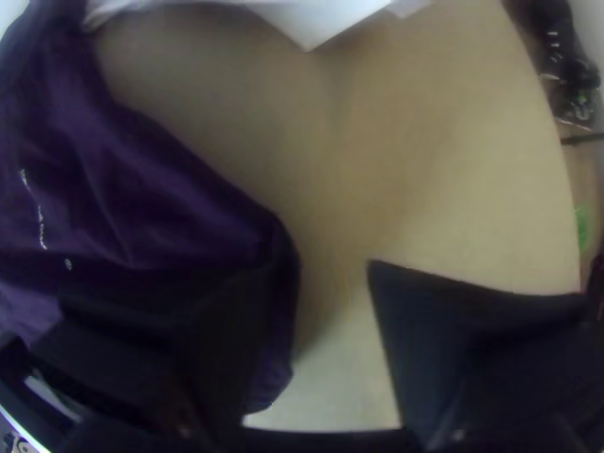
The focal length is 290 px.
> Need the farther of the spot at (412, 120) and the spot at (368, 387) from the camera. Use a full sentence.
Between the spot at (368, 387) and the spot at (412, 120), the one that lies farther from the camera is the spot at (368, 387).
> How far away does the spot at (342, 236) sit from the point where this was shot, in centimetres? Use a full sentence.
The distance between the lens and the spot at (342, 236) is 16.5 cm.
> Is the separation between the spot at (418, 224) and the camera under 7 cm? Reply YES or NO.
NO
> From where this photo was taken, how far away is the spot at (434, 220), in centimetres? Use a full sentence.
The camera is separated from the spot at (434, 220) by 15.9 cm.
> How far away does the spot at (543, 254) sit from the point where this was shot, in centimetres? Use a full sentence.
The photo places the spot at (543, 254) at a depth of 15.5 cm.
